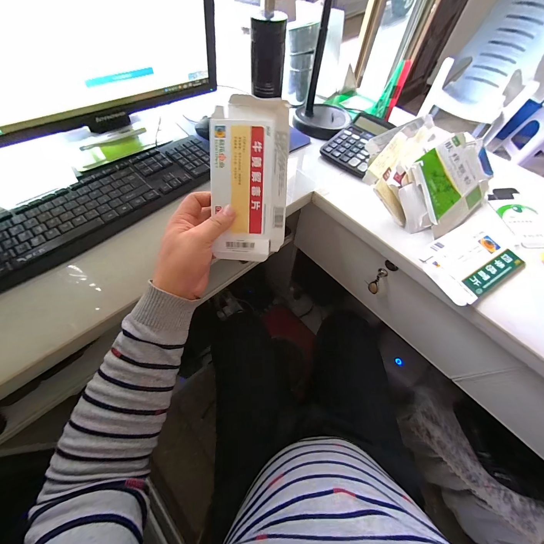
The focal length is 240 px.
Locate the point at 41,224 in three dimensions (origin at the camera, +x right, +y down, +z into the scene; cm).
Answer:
(-33.9, -6.9, 34.6)

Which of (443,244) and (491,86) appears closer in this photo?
(443,244)

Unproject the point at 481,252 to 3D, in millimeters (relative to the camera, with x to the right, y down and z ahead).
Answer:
(331, -31, 372)

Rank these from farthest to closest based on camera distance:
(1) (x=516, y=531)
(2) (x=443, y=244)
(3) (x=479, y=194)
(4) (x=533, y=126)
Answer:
1. (4) (x=533, y=126)
2. (1) (x=516, y=531)
3. (3) (x=479, y=194)
4. (2) (x=443, y=244)

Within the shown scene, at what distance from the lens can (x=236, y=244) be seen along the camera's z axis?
303 mm

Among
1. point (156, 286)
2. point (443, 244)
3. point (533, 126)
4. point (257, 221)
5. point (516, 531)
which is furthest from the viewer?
point (533, 126)

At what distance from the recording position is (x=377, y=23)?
1.26m

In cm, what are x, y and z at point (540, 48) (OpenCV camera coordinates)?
(186.3, -155.3, 163.2)

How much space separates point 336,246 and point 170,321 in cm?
38.9

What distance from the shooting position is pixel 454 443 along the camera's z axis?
70.1 cm

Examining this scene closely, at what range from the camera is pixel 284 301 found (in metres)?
1.03

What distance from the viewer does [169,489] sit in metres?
0.82

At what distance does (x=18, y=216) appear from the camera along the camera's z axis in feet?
1.16

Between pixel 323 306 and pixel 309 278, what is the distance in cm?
14.7

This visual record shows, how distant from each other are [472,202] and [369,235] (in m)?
0.20

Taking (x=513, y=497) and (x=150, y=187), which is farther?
(x=513, y=497)

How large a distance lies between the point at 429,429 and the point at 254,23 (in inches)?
42.42

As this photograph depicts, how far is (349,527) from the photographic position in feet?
0.77

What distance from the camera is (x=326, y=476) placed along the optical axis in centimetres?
31.3

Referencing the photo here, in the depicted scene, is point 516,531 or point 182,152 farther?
point 516,531

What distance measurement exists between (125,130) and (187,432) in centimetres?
100.4

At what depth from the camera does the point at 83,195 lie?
382mm

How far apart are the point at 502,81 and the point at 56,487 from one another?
3.03 m
